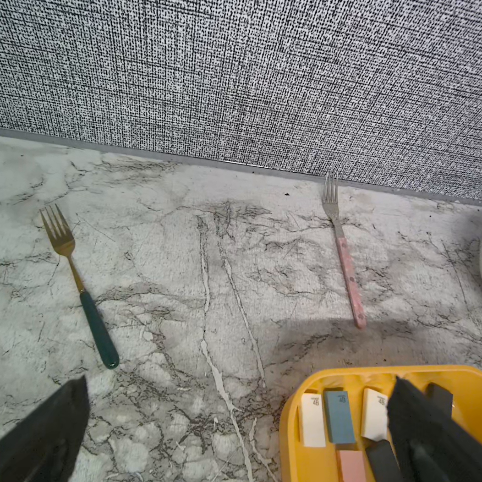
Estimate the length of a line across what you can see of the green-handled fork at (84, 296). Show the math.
Actual span ≈ 19.6 cm
Endpoints: (49, 207), (113, 368)
Span in the image = √((113 − 49)² + (368 − 207)²) = 173 px
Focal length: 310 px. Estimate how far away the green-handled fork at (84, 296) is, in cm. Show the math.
Depth = focal length × actual span / span in the image = 310 × 19.6 / 173 = 35.1 cm
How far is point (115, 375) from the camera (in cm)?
30.6
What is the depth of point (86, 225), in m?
0.38
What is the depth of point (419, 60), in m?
0.37
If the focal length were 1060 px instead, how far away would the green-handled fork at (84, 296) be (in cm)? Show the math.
Depth = focal length × actual span / span in the image = 1060 × 19.6 / 173 = 120.1 cm
